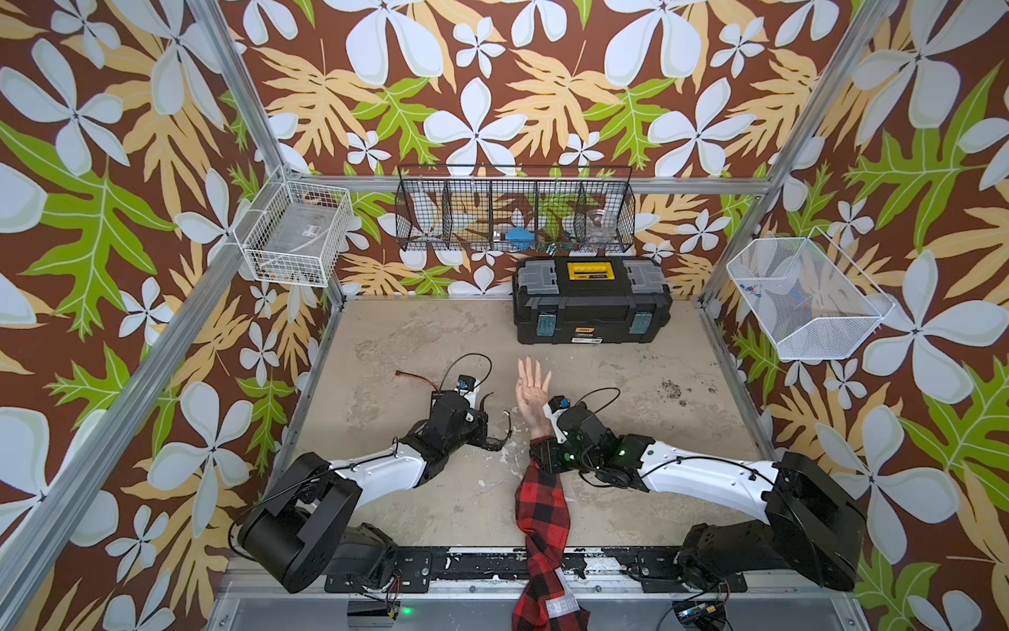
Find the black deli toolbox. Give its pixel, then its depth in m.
(559, 299), 0.986 m
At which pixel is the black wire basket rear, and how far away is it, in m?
(469, 210), 0.996 m
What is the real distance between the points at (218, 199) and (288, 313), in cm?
32.3
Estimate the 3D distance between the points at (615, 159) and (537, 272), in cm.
33.0
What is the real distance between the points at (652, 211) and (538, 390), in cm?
57.8
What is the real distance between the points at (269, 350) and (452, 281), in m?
0.55
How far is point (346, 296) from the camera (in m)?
1.27
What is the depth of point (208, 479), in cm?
71.1
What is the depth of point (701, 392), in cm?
102.9
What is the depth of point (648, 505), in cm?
84.1
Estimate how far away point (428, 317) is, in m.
1.19
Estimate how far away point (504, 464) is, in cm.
89.8
